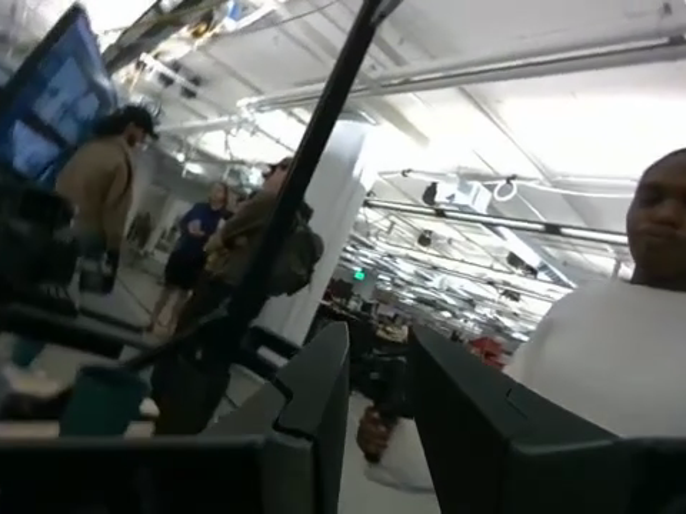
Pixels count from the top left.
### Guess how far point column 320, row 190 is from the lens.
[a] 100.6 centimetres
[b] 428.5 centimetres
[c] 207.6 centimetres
b

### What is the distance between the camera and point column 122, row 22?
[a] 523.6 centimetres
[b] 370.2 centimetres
b

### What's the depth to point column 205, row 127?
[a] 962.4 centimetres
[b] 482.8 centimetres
b

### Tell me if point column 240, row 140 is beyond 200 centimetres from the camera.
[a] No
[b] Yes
b

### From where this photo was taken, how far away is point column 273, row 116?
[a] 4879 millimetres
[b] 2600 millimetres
a

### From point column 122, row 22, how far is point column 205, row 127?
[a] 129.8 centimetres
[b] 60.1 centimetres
a

